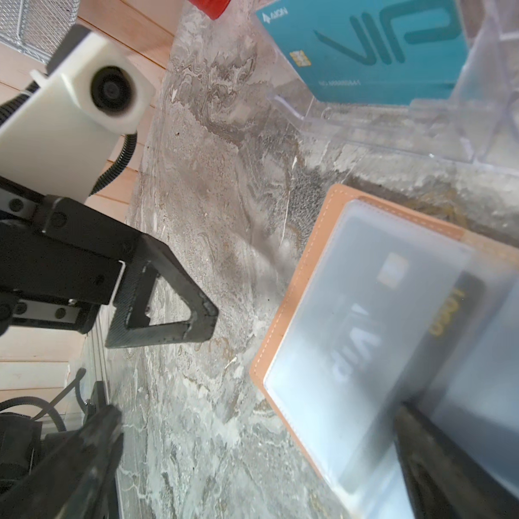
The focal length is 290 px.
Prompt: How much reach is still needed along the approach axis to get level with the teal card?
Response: 6.2cm

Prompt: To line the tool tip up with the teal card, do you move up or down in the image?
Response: up

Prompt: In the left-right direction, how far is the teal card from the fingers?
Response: right: 3.8cm

